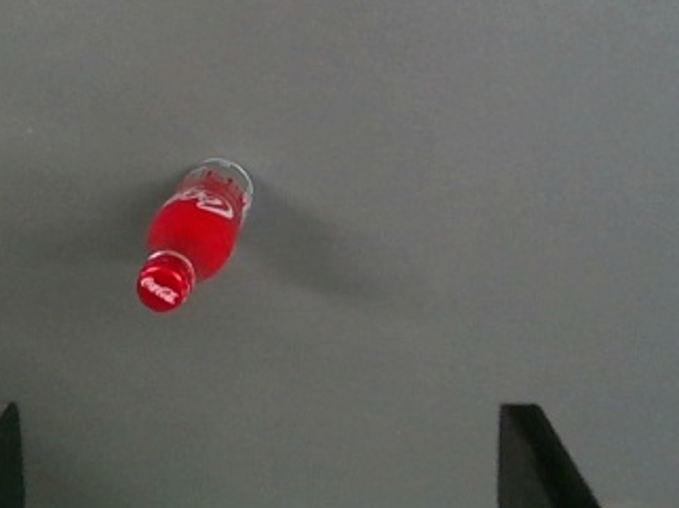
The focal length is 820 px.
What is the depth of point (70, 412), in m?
0.660
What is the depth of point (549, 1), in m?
0.578
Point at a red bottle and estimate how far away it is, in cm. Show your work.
Location: (195, 230)
Opposite edges: (158, 213), (226, 258)
Size in pixels = sqrt((226 - 158)**2 + (258 - 213)**2) = 82 px
True size ~ 5.1 cm
Distance from the camera = focal length * true size / size in pixels = 820 * 5.1 / 82 = 51.0 cm
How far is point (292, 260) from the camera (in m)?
0.625
